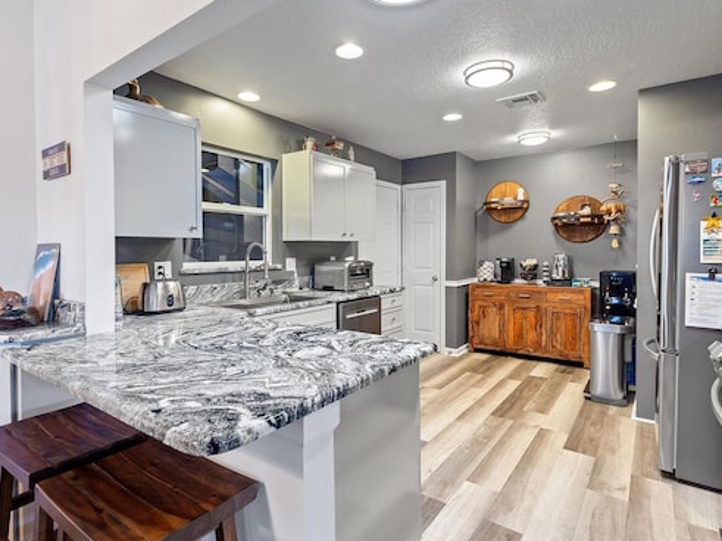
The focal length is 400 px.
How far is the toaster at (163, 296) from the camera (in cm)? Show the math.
Edges: (141, 296), (184, 296)
Physical size ≈ 25.1 cm
Apparent size = 184 − 141 = 43 px
Depth = focal length × physical size / apparent size = 400 × 25.1 / 43 = 233.5 cm
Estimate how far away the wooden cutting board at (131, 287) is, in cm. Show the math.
Edges: (132, 263), (132, 313)
Physical size ≈ 29.3 cm
Apparent size = 313 − 263 = 50 px
Depth = focal length × physical size / apparent size = 400 × 29.3 / 50 = 234.4 cm
